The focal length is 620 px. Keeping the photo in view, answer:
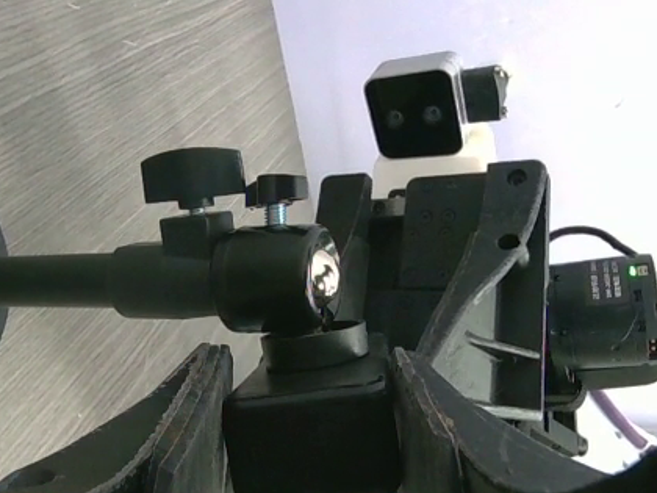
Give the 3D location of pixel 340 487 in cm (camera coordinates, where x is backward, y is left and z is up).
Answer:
(-12.2, -0.2, -4.9)

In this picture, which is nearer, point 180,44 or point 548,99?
point 180,44

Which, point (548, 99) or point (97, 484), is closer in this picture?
point (97, 484)

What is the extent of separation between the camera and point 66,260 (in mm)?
177

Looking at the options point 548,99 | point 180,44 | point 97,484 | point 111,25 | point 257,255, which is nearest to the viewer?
point 97,484

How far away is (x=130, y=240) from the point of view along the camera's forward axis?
1.197ft

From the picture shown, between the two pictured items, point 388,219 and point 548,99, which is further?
point 548,99

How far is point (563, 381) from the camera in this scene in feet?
1.06

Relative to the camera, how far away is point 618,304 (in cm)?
29.3

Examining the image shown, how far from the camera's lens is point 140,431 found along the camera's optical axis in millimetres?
90

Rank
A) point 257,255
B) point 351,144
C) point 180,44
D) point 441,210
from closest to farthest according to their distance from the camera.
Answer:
point 257,255, point 441,210, point 180,44, point 351,144

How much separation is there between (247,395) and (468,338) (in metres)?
0.09

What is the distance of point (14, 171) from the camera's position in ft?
0.93

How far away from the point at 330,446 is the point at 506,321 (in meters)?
0.12

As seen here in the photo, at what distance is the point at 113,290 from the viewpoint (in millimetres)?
165

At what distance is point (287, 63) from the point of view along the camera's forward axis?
24.97 inches

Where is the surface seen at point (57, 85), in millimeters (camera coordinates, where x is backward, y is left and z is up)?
(-313, 137, 81)

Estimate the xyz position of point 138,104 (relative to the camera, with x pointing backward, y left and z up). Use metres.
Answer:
(-0.378, 0.116, 0.086)

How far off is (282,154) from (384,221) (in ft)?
1.09

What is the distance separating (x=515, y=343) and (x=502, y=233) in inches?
1.58

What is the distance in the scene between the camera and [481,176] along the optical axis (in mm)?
259

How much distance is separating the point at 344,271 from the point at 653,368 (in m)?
0.18

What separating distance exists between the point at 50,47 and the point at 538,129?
0.47 metres
